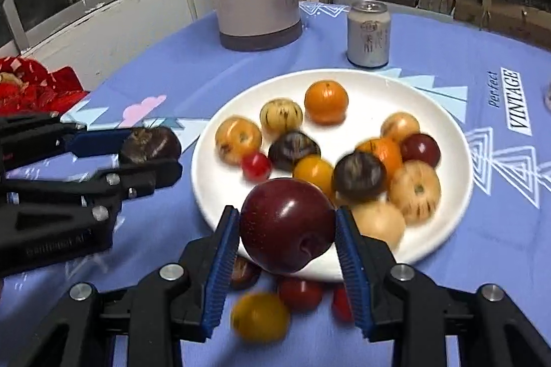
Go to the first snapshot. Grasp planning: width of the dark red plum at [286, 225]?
3.8 cm
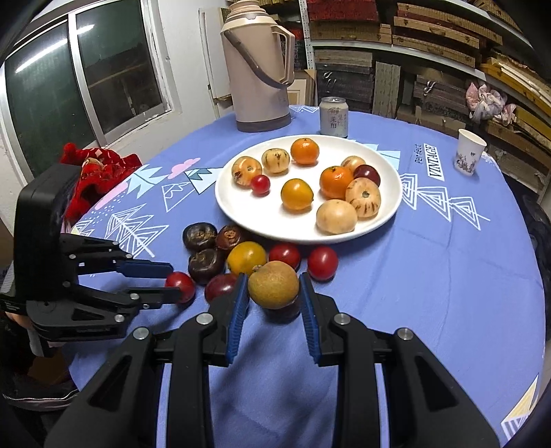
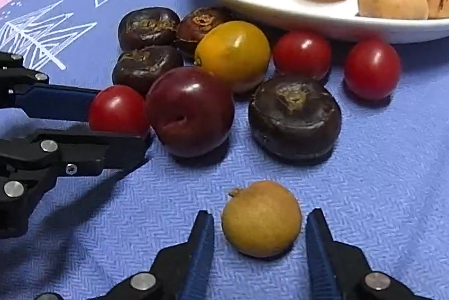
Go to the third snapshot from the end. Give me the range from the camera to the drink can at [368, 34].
40.4 cm
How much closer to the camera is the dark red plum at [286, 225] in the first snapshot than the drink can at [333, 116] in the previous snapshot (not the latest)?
28.5 cm
